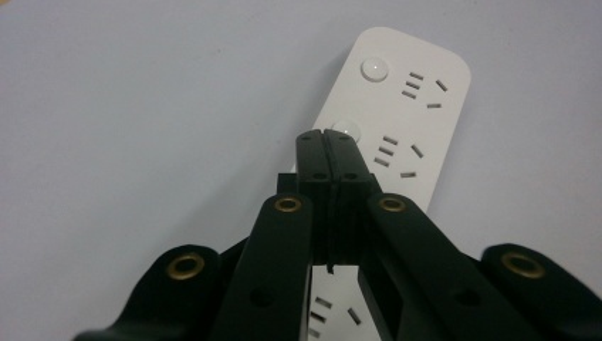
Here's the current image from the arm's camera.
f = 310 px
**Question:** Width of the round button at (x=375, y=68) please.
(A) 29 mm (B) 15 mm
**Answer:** (B)

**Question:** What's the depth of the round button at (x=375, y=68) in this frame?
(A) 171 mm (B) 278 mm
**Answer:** (A)

